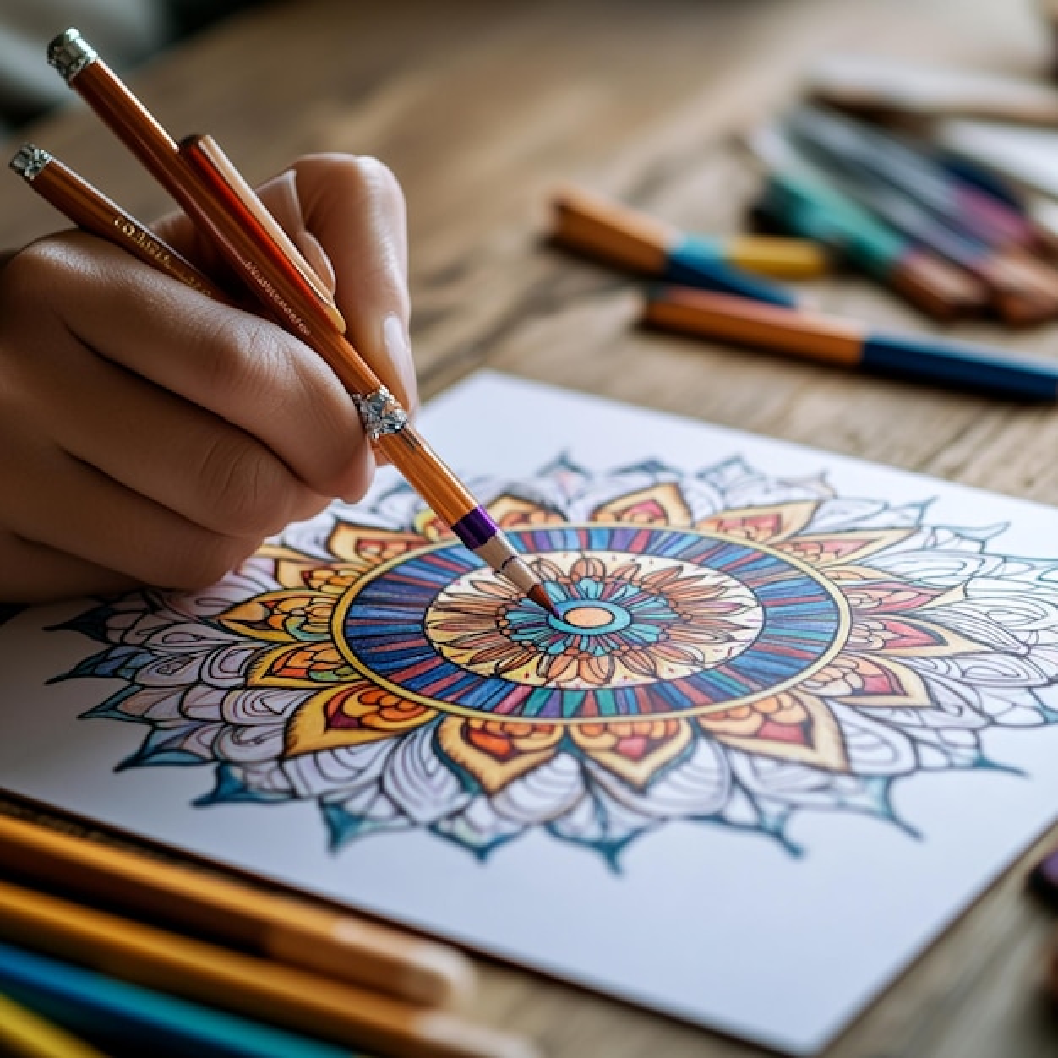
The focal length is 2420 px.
**Question:** What's the distance from my viewpoint to the colored pencil @ (x=286, y=293)? Roughly is fine.
**Answer:** About 498mm.

**Question:** What's the distance from my viewpoint to pixel (x=648, y=685)? Roughly is fine.
**Answer:** About 468mm.

**Question:** What's the distance from my viewpoint to pixel (x=560, y=546)? Roughly is fine.
**Answer:** About 525mm.

**Question:** What's the distance from my viewpoint to pixel (x=959, y=278)? Roughly is fine.
**Answer:** About 663mm.

**Question:** What's the distance from my viewpoint to pixel (x=10, y=453)? Roughly is fine.
**Answer:** About 498mm.

